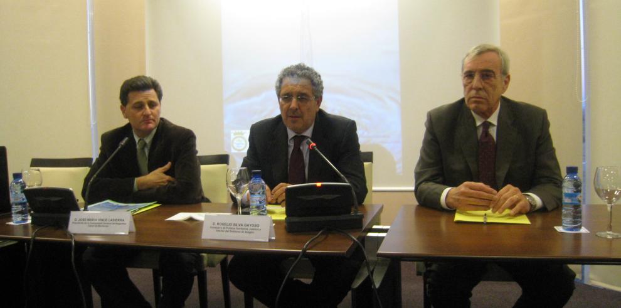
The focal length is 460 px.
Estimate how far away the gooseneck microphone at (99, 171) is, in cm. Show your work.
Edges: (125, 137), (83, 209)
Actual span parallel to the image plane: about 36.5 cm
Apparent span = sqrt((125 - 83)^2 + (209 - 137)^2) = 83 px
Depth = focal length * actual span / apparent span = 460 * 36.5 / 83 = 202.3 cm
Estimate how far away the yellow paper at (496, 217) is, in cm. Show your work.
Edges: (454, 215), (528, 218)
Actual span parallel to the image plane: about 26.2 cm
Apparent span = sqrt((528 - 454)^2 + (218 - 215)^2) = 74 px
Depth = focal length * actual span / apparent span = 460 * 26.2 / 74 = 162.9 cm
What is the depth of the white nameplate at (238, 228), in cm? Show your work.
Edges: (202, 226), (274, 229)
Actual span parallel to the image plane: about 23.0 cm
Apparent span = sqrt((274 - 202)^2 + (229 - 226)^2) = 72 px
Depth = focal length * actual span / apparent span = 460 * 23.0 / 72 = 146.9 cm
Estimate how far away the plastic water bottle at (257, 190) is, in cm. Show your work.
Edges: (256, 170), (258, 215)
Actual span parallel to the image plane: about 17.6 cm
Apparent span = sqrt((258 - 256)^2 + (215 - 170)^2) = 45 px
Depth = focal length * actual span / apparent span = 460 * 17.6 / 45 = 179.9 cm
